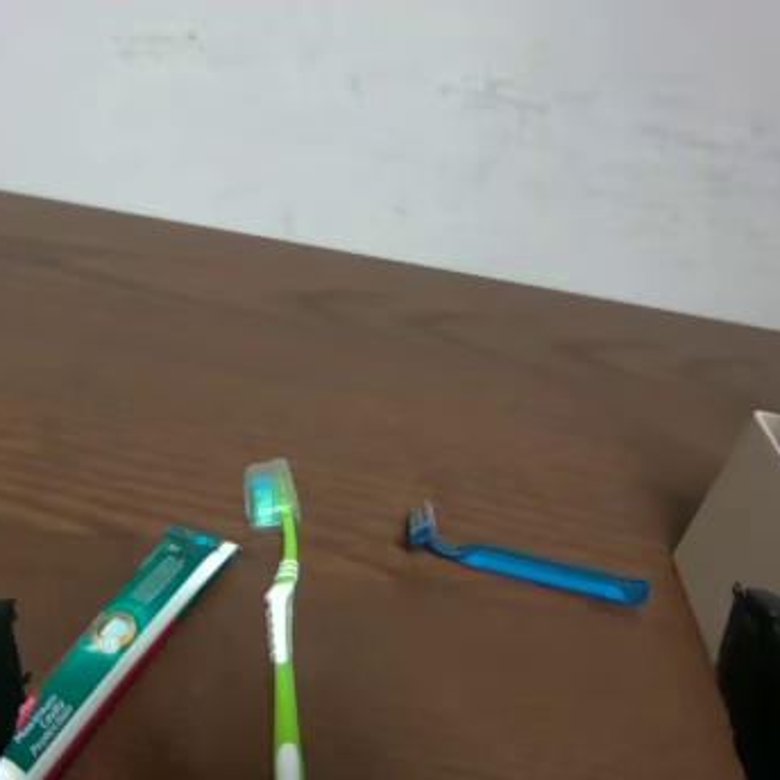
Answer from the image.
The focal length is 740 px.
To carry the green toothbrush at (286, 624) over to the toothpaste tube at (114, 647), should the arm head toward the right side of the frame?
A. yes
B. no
B
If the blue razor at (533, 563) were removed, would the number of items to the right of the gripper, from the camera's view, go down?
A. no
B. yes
B
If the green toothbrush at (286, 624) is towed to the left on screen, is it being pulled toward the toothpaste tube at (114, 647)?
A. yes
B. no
A
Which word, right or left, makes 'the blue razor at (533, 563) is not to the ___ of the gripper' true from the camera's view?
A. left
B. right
A
